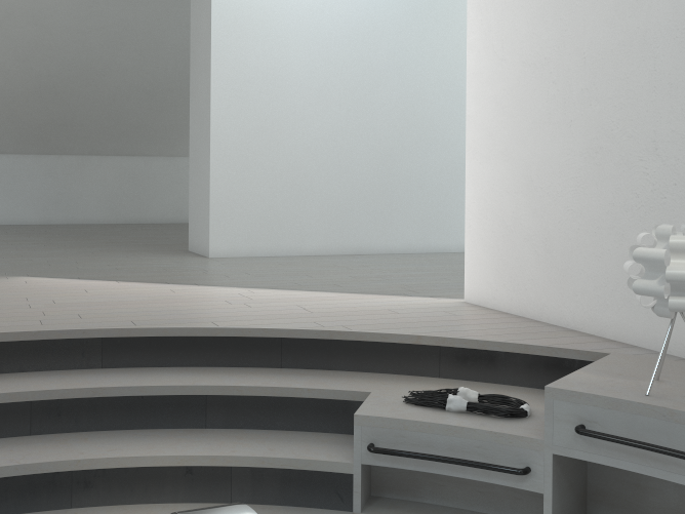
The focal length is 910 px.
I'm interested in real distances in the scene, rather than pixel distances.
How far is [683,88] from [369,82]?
14.6 feet

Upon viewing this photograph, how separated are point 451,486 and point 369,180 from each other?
464 cm

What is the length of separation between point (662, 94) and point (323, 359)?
1751 mm

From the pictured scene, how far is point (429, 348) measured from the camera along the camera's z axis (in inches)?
154

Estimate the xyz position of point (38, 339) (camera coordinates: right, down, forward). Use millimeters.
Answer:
(-1290, 350, 3820)

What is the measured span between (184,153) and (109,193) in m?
1.14

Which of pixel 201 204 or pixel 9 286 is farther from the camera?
pixel 201 204

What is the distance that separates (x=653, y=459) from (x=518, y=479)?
1.50 ft

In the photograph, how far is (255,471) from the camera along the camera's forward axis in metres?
3.35

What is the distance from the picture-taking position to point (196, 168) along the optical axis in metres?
7.63

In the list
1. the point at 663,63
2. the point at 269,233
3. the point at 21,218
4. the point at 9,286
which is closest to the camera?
the point at 663,63

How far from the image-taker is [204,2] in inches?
287

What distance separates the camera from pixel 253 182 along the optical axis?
738 cm

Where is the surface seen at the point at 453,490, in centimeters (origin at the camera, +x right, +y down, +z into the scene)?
(40, 84, 340)

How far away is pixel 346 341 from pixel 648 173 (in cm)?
141

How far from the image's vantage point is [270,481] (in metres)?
3.35

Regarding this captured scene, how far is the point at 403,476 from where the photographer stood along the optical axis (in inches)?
136

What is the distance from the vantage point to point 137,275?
19.5 ft

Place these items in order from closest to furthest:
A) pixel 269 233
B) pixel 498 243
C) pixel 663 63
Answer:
pixel 663 63, pixel 498 243, pixel 269 233

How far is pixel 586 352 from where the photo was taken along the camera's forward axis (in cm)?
365

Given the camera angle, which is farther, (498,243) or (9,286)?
(9,286)

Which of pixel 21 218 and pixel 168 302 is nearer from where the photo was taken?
pixel 168 302

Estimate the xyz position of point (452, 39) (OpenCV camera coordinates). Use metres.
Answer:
(0.98, -1.92, 8.00)
